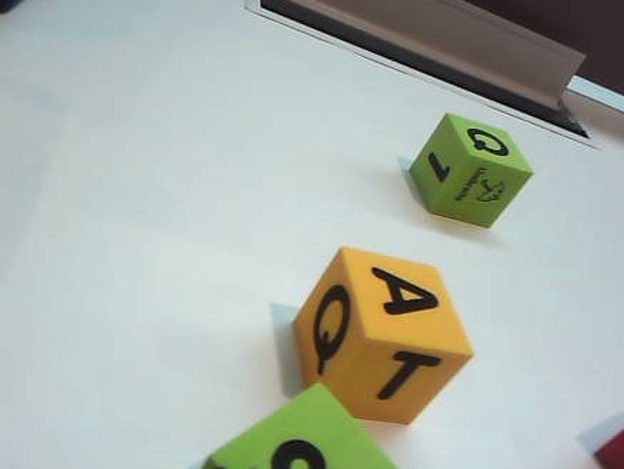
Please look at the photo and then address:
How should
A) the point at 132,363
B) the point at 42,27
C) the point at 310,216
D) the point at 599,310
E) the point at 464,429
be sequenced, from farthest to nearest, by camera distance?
1. the point at 599,310
2. the point at 42,27
3. the point at 310,216
4. the point at 464,429
5. the point at 132,363

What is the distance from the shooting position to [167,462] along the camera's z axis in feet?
0.738

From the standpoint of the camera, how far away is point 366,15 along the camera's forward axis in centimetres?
68.7

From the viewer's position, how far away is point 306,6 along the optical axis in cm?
64.4

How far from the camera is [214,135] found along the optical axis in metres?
0.396

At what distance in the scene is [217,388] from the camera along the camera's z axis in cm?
25.7

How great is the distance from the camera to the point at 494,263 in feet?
1.381

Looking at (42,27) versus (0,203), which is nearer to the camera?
(0,203)

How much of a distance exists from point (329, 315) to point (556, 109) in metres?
0.557

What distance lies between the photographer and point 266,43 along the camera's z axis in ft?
1.757

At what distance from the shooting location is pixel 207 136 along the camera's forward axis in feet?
1.287

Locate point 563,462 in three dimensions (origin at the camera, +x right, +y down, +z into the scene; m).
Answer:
(0.118, 0.107, 0.310)

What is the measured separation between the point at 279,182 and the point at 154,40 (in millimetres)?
156

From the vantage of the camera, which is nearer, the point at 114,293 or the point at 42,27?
the point at 114,293

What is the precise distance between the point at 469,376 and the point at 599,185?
355 millimetres

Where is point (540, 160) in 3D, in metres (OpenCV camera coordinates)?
(0.207, -0.067, 0.594)

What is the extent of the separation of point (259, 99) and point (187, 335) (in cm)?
23.2

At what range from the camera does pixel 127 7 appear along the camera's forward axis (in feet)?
1.565

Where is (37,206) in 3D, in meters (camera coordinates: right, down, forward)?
(-0.123, -0.012, 0.289)

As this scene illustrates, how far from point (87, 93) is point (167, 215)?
0.345ft

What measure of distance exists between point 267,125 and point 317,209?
0.274 ft

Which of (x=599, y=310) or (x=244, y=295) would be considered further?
(x=599, y=310)

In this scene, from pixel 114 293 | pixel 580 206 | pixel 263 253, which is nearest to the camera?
pixel 114 293
